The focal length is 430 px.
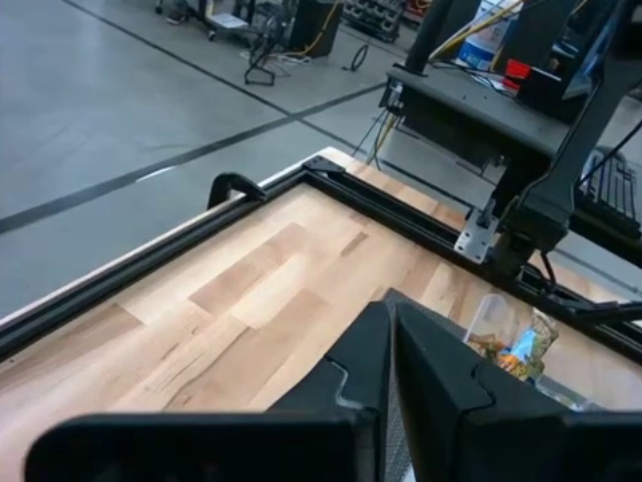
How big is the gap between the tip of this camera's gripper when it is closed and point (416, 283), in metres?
0.525

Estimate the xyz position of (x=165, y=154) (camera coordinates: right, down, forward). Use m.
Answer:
(-0.793, -0.442, 2.281)

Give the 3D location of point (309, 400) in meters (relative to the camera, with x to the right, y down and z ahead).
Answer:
(-0.001, 0.022, 0.060)

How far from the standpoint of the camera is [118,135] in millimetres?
2297

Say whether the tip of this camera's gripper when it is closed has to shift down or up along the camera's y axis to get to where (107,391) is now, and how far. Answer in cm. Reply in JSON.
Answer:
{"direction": "down", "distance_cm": 10.8}

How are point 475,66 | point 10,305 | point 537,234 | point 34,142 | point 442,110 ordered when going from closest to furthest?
point 537,234
point 442,110
point 475,66
point 10,305
point 34,142

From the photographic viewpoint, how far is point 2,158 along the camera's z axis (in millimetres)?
1925

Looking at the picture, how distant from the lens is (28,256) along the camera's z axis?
1555 millimetres

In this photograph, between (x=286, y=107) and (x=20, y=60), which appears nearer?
(x=20, y=60)

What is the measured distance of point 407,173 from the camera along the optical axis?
2.927 meters

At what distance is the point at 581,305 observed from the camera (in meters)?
0.628

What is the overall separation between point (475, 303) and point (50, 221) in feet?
5.482

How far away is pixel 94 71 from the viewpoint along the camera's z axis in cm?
278.9

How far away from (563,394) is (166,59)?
11.372 ft

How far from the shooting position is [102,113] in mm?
2434

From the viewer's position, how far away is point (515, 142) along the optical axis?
2.884 feet

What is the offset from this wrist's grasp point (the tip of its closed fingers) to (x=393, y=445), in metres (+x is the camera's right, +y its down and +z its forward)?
(0.052, 0.174, 0.297)

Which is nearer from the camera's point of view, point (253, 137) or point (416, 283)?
point (416, 283)

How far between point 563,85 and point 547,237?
0.534m

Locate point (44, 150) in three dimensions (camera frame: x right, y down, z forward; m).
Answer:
(-1.247, -0.409, 2.045)

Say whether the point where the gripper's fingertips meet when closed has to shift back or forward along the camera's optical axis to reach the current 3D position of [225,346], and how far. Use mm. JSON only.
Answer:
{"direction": "forward", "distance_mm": 339}

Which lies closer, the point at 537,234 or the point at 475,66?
the point at 537,234

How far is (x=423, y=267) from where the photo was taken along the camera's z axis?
65.3 centimetres

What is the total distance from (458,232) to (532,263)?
0.486 ft

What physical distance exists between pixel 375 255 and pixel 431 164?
9.008 feet

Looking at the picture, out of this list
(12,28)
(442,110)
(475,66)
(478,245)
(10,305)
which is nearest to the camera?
(478,245)

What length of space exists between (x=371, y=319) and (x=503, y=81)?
1281 millimetres
